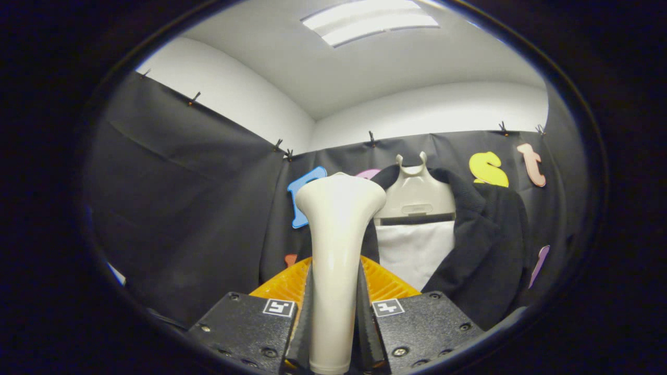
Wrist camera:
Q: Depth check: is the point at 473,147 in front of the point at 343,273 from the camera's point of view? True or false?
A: false
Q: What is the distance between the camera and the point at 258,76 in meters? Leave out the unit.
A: 1.281
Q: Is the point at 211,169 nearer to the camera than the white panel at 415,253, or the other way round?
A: white panel at 415,253
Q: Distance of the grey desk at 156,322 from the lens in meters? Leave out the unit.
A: no grey desk in view
